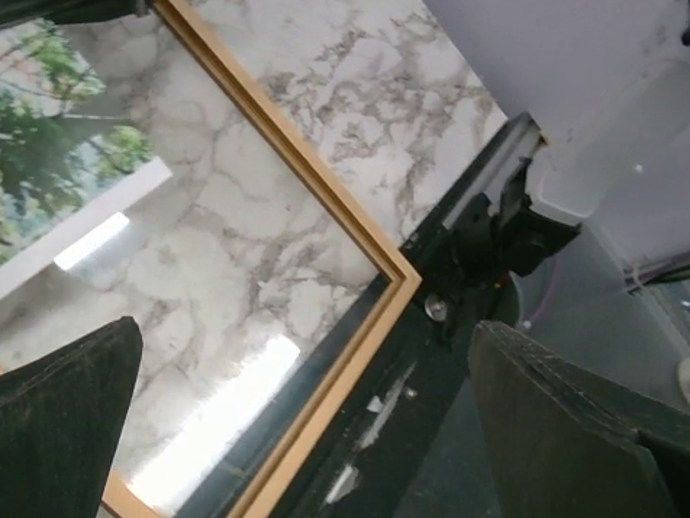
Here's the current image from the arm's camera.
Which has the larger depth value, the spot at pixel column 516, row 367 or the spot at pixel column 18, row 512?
spot at pixel column 516, row 367
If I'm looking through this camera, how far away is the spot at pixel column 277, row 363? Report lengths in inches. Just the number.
18.5
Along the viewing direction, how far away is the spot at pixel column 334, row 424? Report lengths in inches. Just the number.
19.0
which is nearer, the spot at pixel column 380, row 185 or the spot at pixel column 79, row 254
spot at pixel column 79, row 254
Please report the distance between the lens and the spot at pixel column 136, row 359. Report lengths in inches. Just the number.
5.7
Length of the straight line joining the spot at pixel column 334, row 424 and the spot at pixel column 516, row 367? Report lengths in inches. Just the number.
15.4
